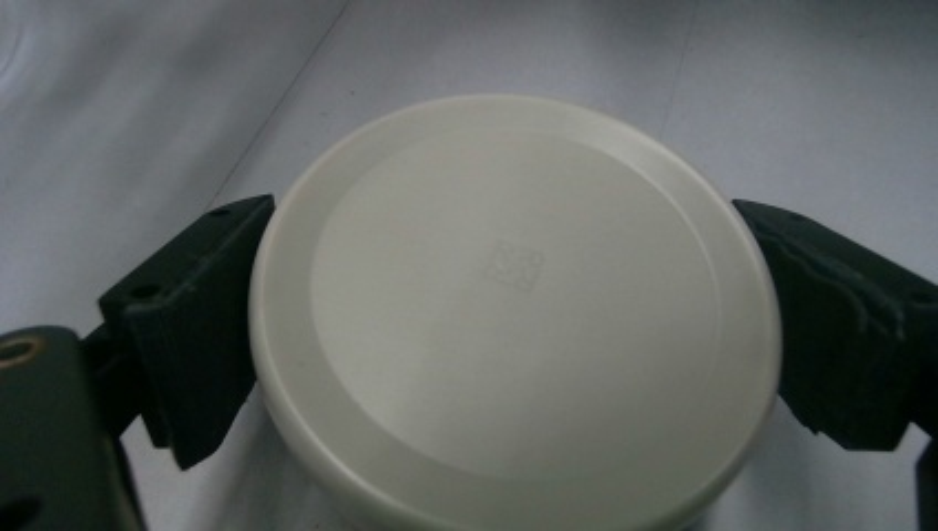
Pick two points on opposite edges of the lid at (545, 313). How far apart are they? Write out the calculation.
Real span: about 7.9 cm
Endpoints: (251, 313), (777, 313)
Span in pixels = 777 - 251 = 526 px
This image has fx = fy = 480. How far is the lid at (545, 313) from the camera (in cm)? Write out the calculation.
Depth = focal length * real span / span in pixels = 480 * 7.9 / 526 = 7.2 cm
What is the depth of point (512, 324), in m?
0.07
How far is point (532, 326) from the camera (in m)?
0.07
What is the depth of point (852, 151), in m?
0.13
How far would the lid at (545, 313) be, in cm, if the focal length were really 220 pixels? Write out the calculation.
Depth = focal length * real span / span in pixels = 220 * 7.9 / 526 = 3.3 cm
